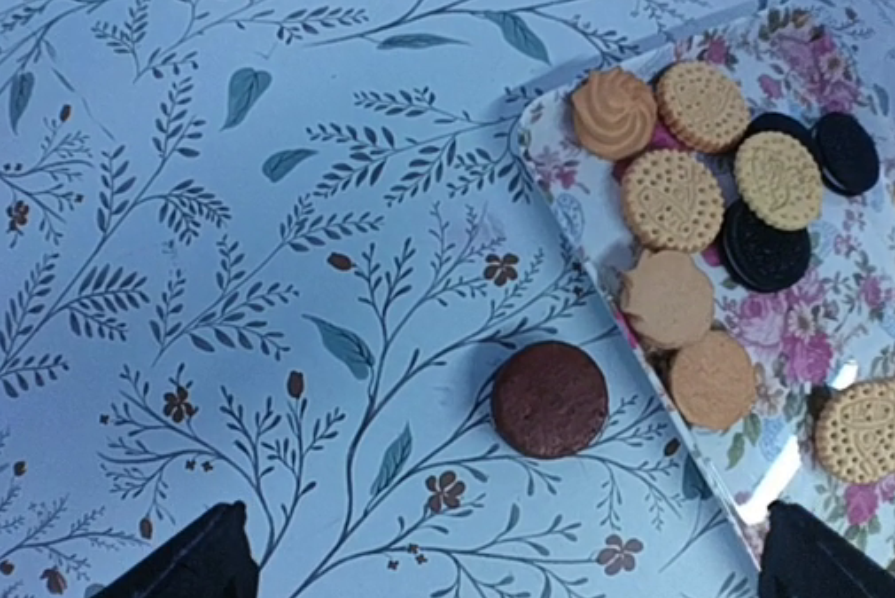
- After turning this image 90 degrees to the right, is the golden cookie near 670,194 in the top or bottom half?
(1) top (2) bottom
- 2
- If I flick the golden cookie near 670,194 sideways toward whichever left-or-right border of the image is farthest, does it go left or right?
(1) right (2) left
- 2
